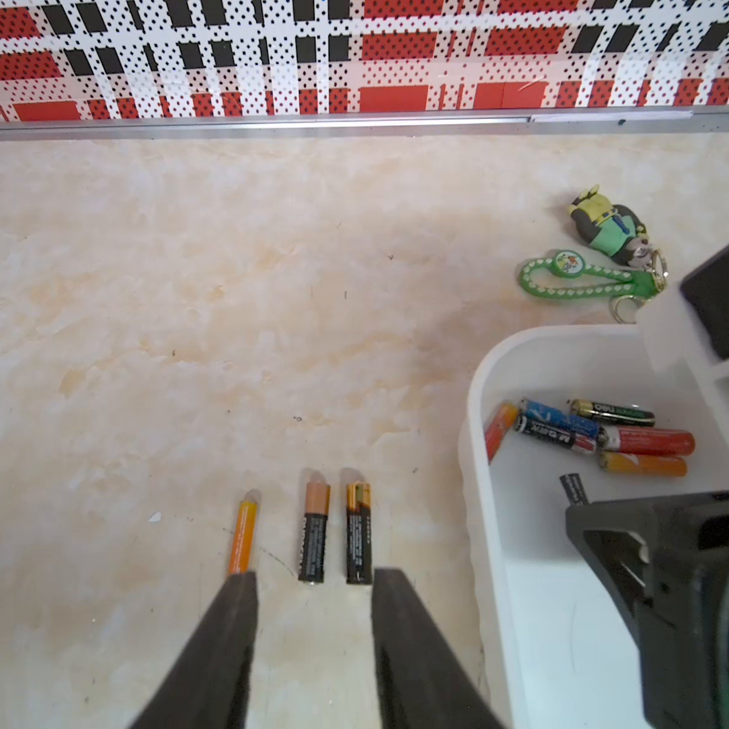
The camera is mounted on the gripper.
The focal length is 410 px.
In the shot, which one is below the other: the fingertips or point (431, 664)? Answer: point (431, 664)
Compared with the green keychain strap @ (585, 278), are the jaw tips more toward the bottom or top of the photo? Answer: bottom
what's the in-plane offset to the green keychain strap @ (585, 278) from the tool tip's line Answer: right: 20.4 cm and up: 0.2 cm
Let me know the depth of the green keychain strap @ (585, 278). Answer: around 30.2 cm
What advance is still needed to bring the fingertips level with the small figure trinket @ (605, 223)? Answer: around 24.5 cm
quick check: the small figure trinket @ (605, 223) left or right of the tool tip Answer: right
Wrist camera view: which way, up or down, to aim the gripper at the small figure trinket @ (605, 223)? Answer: up
